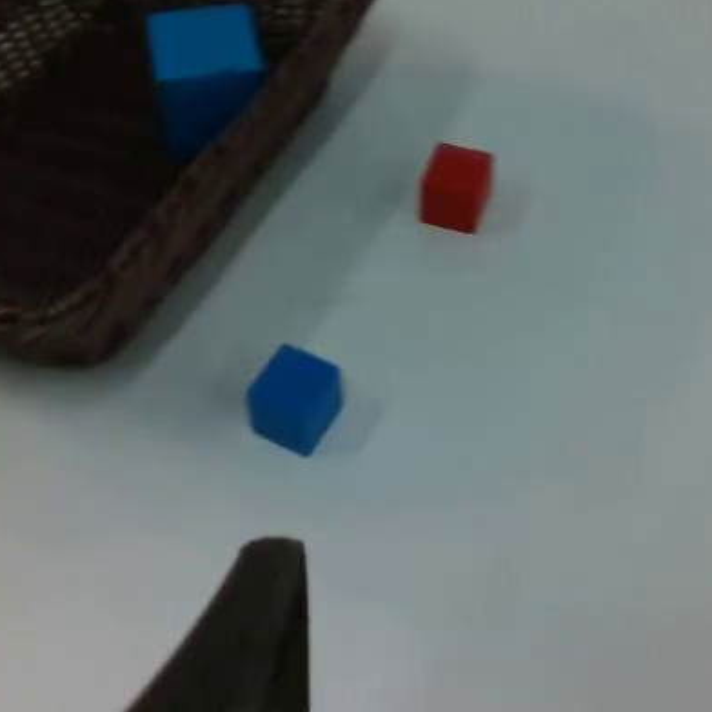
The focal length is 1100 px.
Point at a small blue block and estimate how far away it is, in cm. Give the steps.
Pixel: (293, 398)
Endpoints: (268, 438), (321, 359)
Span in pixels = √((321 - 268)² + (438 - 359)²) = 95 px
Real span ≈ 3.9 cm
Distance = focal length × real span / span in pixels = 1100 × 3.9 / 95 = 45.2 cm
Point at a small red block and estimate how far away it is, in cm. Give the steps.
Pixel: (458, 177)
Endpoints: (446, 228), (465, 148)
Span in pixels = √((465 - 446)² + (228 - 148)²) = 82 px
Real span ≈ 3.9 cm
Distance = focal length × real span / span in pixels = 1100 × 3.9 / 82 = 52.3 cm
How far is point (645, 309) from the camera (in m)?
0.503
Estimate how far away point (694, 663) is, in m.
0.394
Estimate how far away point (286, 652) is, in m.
0.093
